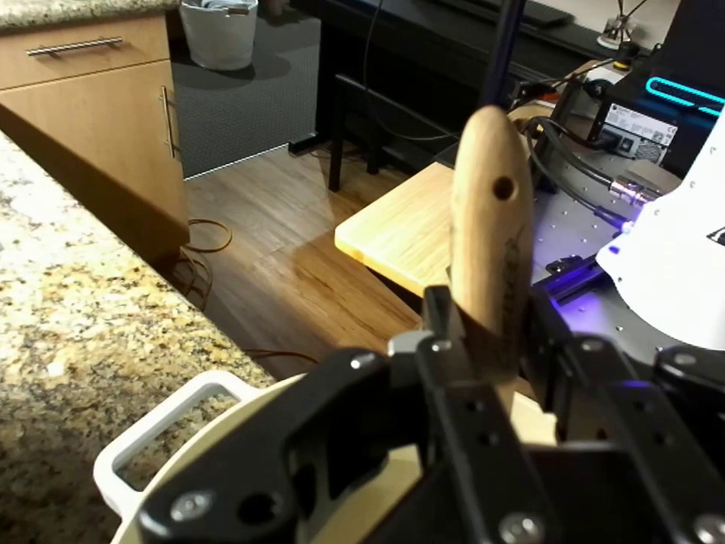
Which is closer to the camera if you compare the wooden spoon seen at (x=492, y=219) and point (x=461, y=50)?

wooden spoon seen at (x=492, y=219)

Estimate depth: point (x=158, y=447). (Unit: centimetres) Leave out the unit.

44.3

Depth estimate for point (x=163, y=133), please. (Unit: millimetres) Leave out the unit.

1506

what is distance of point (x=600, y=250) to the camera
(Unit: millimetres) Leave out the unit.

634

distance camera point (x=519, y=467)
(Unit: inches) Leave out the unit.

3.1

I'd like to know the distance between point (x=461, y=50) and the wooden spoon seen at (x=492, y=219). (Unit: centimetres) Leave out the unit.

164.8

